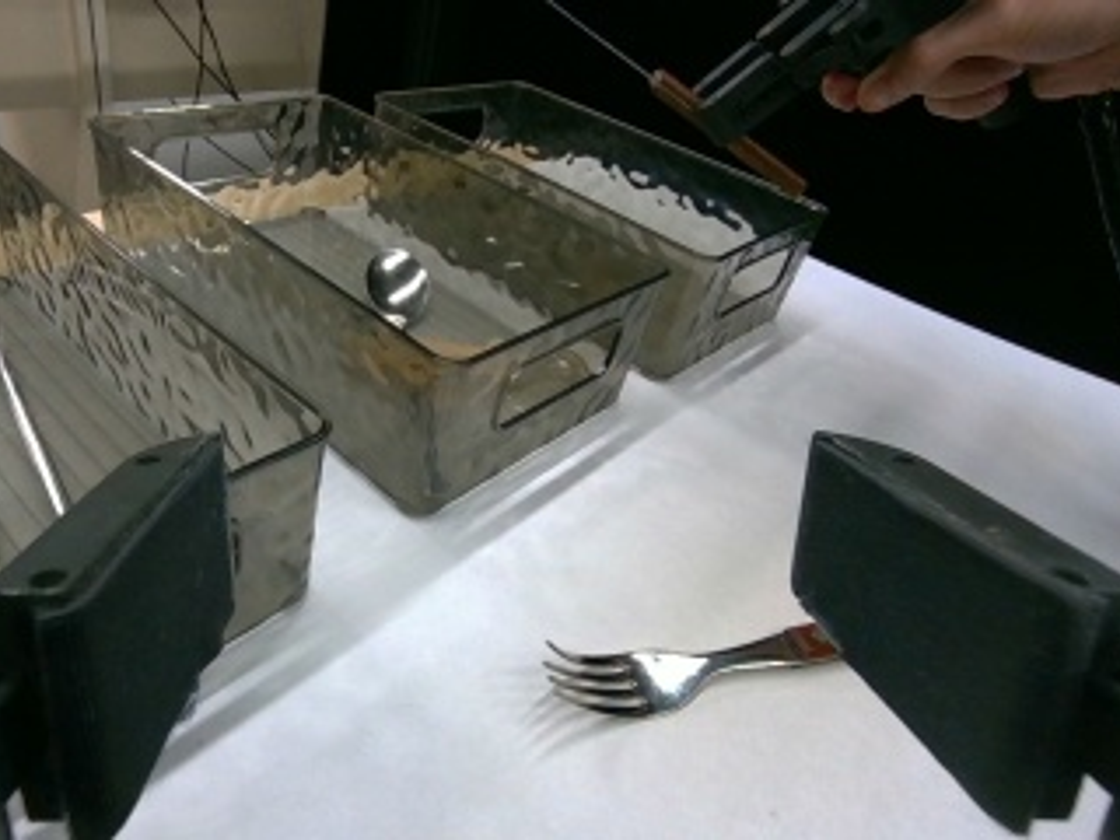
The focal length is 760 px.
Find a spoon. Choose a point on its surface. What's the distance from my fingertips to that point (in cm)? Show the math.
Where the fingertips would meet: pixel (519, 470), depth ≈ 11.4 cm
Spoon: pixel (397, 271), depth ≈ 41.0 cm
Ahead = object depth - fingertip depth = 41.0 - 11.4 = 29.6 cm
Right of the fingertips ≈ -4.1 cm
Down from the fingertips ≈ -8.8 cm
Total distance = √(ahead² + right² + down²) = √(29.6² + (-4.1)² + (-8.8)²) = 31.2 cm
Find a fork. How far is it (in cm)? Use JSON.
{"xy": [638, 684], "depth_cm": 25.9}
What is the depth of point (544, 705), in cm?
24.7
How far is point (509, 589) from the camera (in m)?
0.283
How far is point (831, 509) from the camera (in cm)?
9.3
